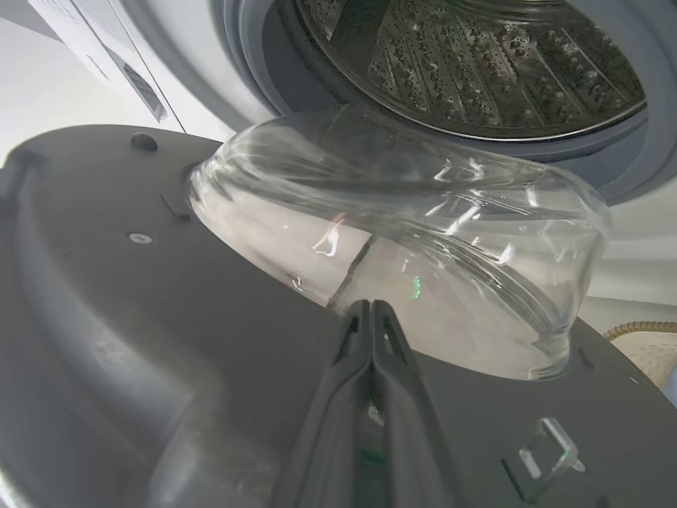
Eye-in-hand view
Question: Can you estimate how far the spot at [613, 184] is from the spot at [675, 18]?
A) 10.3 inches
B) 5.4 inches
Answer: B) 5.4 inches

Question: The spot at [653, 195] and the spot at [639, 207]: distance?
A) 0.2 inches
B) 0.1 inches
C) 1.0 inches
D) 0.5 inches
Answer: C) 1.0 inches

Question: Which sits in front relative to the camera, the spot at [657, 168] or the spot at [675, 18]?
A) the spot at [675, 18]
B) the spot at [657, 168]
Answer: A) the spot at [675, 18]

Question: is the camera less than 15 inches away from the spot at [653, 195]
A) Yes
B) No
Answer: A) Yes

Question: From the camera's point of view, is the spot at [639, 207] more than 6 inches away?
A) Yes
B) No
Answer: A) Yes

